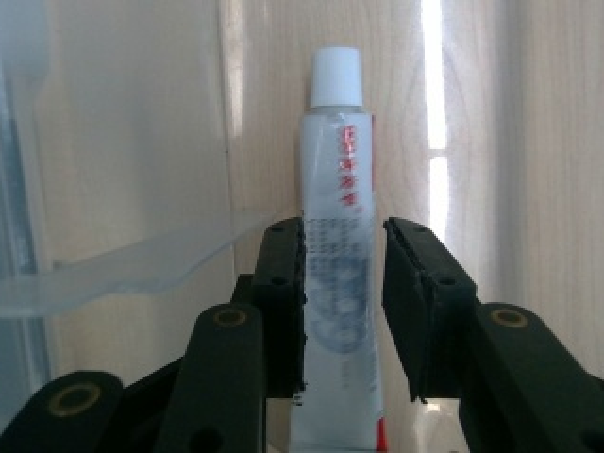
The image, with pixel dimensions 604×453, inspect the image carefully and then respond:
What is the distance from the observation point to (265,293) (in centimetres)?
7.6

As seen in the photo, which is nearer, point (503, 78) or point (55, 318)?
point (503, 78)

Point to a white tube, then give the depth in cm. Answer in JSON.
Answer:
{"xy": [340, 189], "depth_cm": 9.5}

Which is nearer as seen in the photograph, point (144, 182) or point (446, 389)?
point (446, 389)

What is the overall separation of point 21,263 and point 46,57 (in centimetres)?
6.9

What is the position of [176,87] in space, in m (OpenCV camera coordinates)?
(-0.041, -0.046, 0.136)

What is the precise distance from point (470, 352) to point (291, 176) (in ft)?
0.27

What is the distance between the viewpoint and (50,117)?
5.54 inches

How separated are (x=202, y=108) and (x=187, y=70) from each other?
13 mm

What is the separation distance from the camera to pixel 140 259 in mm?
142

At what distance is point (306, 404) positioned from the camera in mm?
95

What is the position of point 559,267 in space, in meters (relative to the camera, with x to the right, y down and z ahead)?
(0.086, 0.014, 0.135)

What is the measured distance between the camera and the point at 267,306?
0.08 m

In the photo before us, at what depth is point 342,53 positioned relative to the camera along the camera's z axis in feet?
0.34

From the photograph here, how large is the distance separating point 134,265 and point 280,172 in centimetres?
5.9

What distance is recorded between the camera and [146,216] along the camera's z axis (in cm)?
14.3

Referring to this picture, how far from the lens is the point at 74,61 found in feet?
0.45

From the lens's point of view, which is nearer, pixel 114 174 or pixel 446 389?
pixel 446 389
